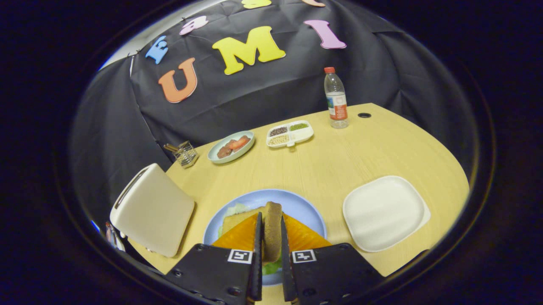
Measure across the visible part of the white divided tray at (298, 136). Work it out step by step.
Real size ~ 16.3 cm
Edges: (266, 140), (312, 128)
Apparent size = sqrt((312 - 266)**2 + (140 - 128)**2) = 48 px
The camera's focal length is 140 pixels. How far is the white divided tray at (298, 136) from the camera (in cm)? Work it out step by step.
Distance from the camera = focal length * real size / apparent size = 140 * 16.3 / 48 = 47.5 cm
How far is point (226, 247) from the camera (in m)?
0.071
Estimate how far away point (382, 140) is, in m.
0.305
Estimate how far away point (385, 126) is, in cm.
35.6
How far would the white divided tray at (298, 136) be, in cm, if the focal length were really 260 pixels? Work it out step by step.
Distance from the camera = focal length * real size / apparent size = 260 * 16.3 / 48 = 88.3 cm
